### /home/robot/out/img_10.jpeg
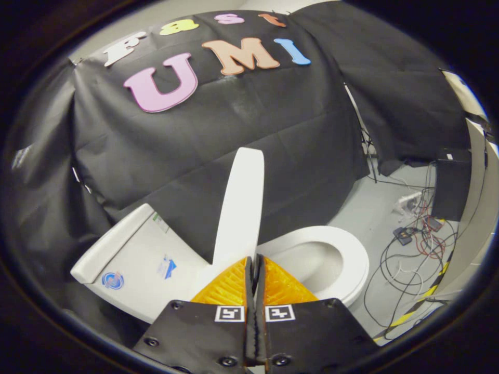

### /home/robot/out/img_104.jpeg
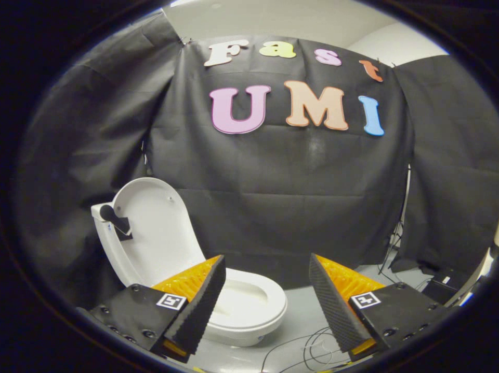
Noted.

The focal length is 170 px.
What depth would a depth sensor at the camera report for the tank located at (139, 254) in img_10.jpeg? about 0.288 meters
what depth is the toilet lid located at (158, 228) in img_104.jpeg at about 0.547 meters
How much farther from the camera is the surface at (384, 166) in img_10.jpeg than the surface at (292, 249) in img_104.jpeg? 0.243 meters
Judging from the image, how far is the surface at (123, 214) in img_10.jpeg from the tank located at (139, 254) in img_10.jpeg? about 0.389 meters
